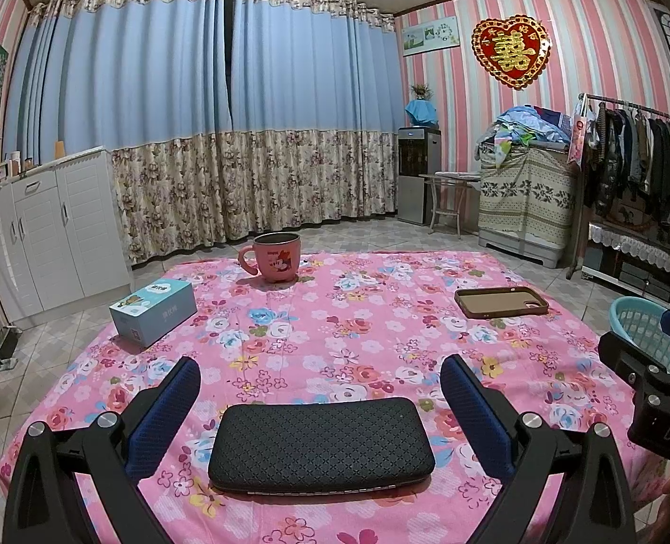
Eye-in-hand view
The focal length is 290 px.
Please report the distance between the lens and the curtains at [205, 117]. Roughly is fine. 193 cm
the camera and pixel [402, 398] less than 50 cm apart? Yes
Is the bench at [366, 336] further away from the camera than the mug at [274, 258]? No
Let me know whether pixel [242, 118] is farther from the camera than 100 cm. Yes
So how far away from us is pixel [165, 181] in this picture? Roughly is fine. 192 cm
